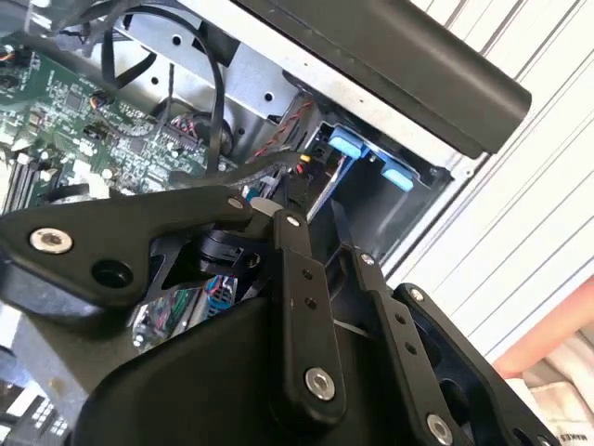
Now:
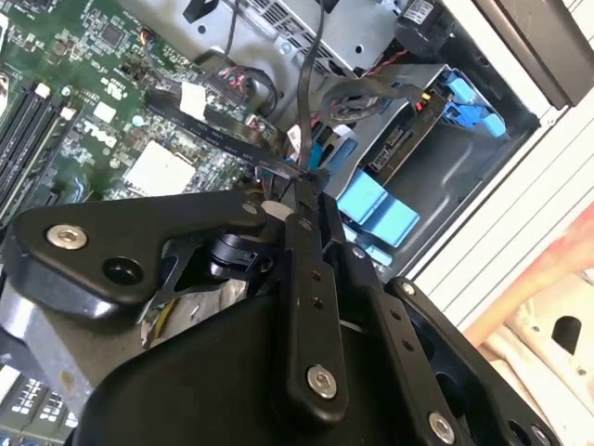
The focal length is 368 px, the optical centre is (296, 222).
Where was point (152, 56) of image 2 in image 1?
[111, 114]
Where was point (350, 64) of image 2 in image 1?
[262, 112]
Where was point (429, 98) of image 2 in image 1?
[309, 159]
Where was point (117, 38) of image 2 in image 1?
[79, 103]
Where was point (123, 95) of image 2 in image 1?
[94, 151]
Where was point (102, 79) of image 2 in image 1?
[74, 140]
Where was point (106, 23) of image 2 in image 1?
[67, 91]
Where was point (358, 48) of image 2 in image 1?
[268, 96]
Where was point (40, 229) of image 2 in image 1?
on the gripper
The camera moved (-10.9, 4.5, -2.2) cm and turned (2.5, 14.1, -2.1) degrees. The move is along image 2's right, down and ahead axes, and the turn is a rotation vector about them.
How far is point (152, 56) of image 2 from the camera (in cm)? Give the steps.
Same point in image 1: (111, 114)
Lens distortion: small
Corrected for the turn = (111, 114) rotated by (-2.5, -14.1, 2.1) degrees = (-13, 104)
Disparity in x = -13 - 152 = -165 px
Pixels from centre = -13 - 296 = -309 px
Depth = (focal length * move right - pixels from centre * move ahead) / disparity = (368 * (-10.9) - (-309) * (-2.2)) / (-165) = (-4011.2 - 679.8) / (-165) = -4691 / (-165) = 28.4 cm
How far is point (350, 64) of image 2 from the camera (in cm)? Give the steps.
Same point in image 1: (262, 112)
Lens distortion: small
Corrected for the turn = (262, 112) rotated by (-2.5, -14.1, 2.1) degrees = (172, 121)
Disparity in x = 172 - 350 = -178 px
Pixels from centre = 172 - 296 = -124 px
Depth = (focal length * move right - pixels from centre * move ahead) / disparity = (368 * (-10.9) - (-124) * (-2.2)) / (-178) = (-4011.2 - 272.8) / (-178) = -4284 / (-178) = 24.1 cm
